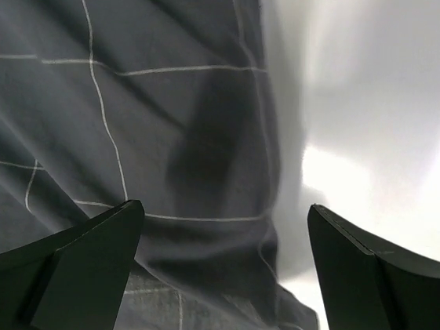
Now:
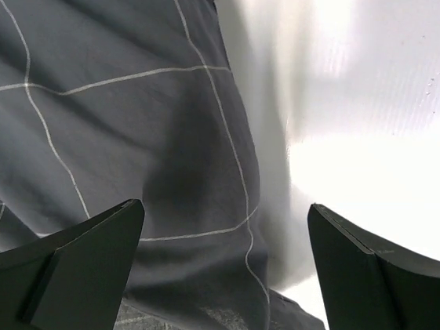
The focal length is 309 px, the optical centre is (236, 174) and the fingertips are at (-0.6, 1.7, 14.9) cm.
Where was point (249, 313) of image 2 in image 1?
[259, 295]
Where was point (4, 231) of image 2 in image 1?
[38, 194]
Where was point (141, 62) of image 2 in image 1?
[199, 56]
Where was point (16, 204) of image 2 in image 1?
[55, 170]
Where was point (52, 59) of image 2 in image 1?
[116, 41]
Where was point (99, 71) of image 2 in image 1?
[160, 59]
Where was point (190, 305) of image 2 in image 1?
[206, 283]
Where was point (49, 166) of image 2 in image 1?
[95, 139]
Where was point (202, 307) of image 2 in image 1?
[216, 287]
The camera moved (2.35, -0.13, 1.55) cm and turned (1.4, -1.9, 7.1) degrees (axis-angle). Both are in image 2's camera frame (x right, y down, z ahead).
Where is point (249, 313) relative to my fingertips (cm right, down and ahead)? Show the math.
Same point in image 1: (259, 295)
Lens distortion: small
Without the rotation = (259, 295) rotated by (-1.4, 1.9, -7.1) degrees = (285, 300)
Parallax in x = 285 − 249 = 36 px
Pixels from centre = 285 − 236 = 49 px
Depth = (focal length × move right − pixels from centre × move ahead) ÷ parallax = (309 × 2.35 − 49 × 1.55) ÷ 36 = (726.15 − 75.95) ÷ 36 = 650.2 ÷ 36 = 18.1 cm
Right of the camera = (x − centre x) × depth ÷ focal length = (249 − 236) × 18.1 ÷ 309 = 0.8 cm
Down from the camera = (y − centre y) × depth ÷ focal length = (313 − 174) × 18.1 ÷ 309 = 8.1 cm
Offset = (right, down, depth) − fingertips = (0.8, 8.1, 18.1) − (-0.6, 1.7, 14.9) = (1.4, 6.4, 3.2) cm
Would the fingertips close on that exact spot? no
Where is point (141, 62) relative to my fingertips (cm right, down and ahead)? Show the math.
Same point in image 1: (199, 56)
Lens distortion: small
Without the rotation = (199, 56) rotated by (-1.4, 1.9, -7.1) degrees = (196, 70)
Parallax in x = 196 − 141 = 55 px
Pixels from centre = 196 − 236 = -40 px
Depth = (focal length × move right − pixels from centre × move ahead) ÷ parallax = (309 × 2.35 − (-40) × 1.55) ÷ 55 = (726.15 − (-62)) ÷ 55 = 788.15 ÷ 55 = 14.3 cm
Right of the camera = (x − centre x) × depth ÷ focal length = (141 − 236) × 14.3 ÷ 309 = -4.4 cm
Down from the camera = (y − centre y) × depth ÷ focal length = (62 − 174) × 14.3 ÷ 309 = -5.2 cm
Offset = (right, down, depth) − fingertips = (-4.4, -5.2, 14.3) − (-0.6, 1.7, 14.9) = (-3.8, -6.9, -0.6) cm
Would the fingertips close on that exact spot? no
